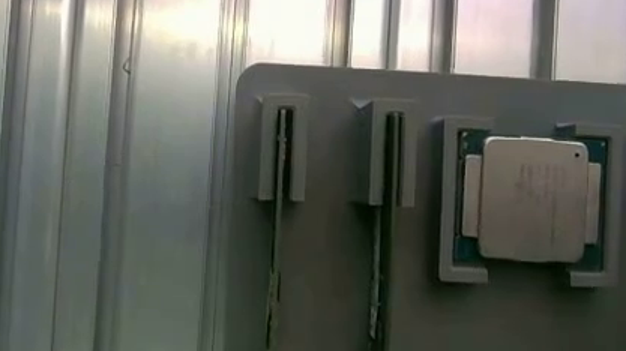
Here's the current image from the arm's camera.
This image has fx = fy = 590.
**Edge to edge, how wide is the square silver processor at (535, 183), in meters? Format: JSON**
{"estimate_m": 0.039}

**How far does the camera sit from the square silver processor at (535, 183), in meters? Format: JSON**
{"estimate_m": 0.204}

